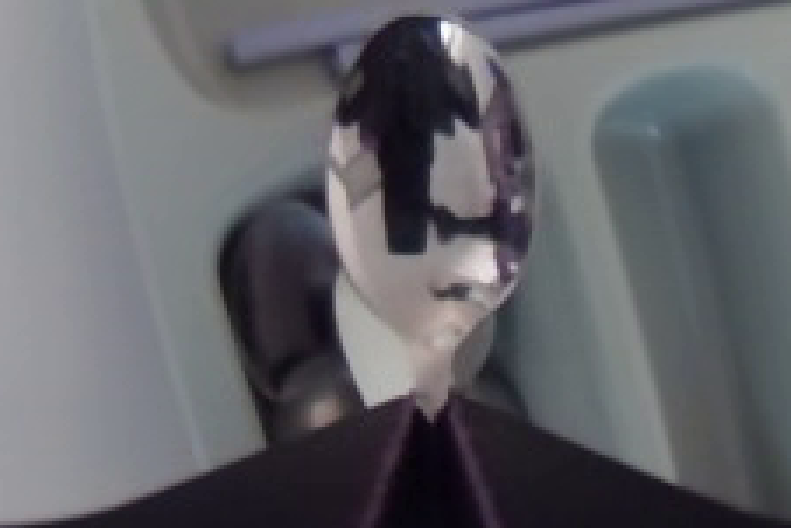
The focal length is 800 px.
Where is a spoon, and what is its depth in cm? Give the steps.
Location: (428, 159)
Opposite edges: (330, 216), (530, 216)
Span in pixels = 530 - 330 = 200 px
Actual span ~ 2.4 cm
Distance from the camera = focal length * actual span / span in pixels = 800 * 2.4 / 200 = 9.6 cm
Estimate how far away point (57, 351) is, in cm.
14.0
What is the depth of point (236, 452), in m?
0.119
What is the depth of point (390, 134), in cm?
8.9
